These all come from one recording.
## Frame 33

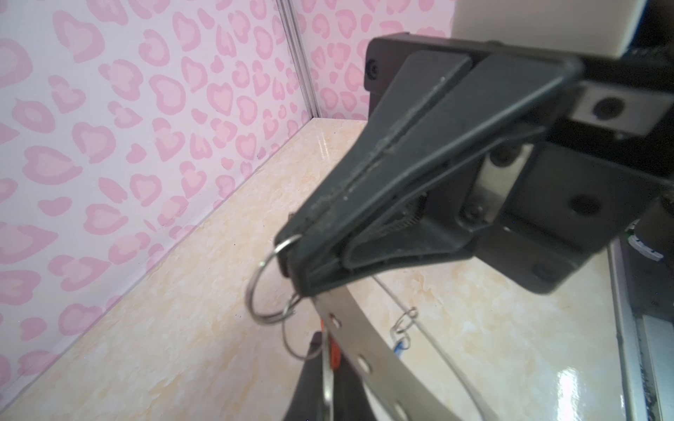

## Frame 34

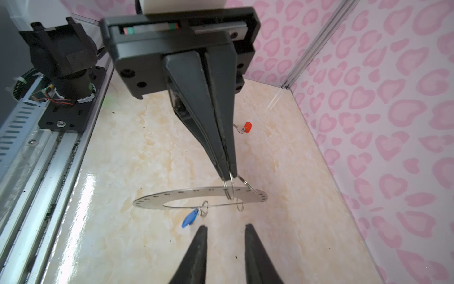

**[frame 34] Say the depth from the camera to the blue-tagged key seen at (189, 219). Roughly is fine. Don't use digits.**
Thirteen inches

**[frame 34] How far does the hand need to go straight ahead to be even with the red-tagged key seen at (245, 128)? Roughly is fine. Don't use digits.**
Sixteen inches

